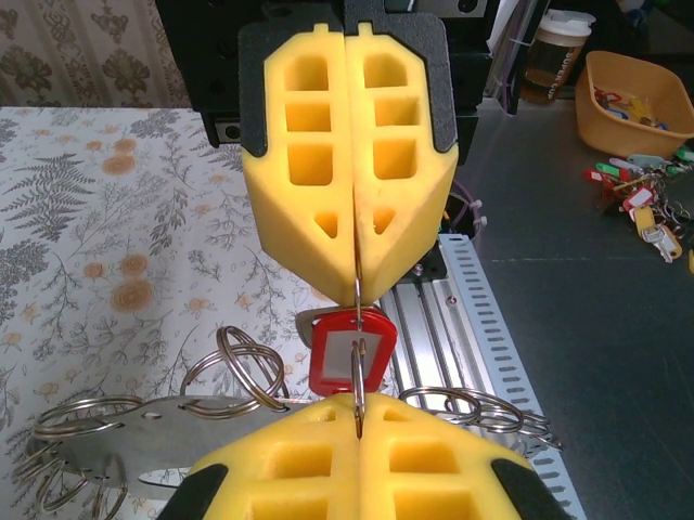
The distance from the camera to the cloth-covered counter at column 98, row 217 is 490 mm.
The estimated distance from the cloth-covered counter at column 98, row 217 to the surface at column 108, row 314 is 142 mm.
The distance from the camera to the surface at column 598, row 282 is 503 mm.
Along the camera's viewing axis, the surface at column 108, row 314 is 413 mm out.
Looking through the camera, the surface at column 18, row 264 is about 439 mm away.
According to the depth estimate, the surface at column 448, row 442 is 70 mm from the camera.
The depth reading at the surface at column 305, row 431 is 74 mm.
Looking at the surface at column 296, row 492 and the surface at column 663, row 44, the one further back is the surface at column 663, row 44.
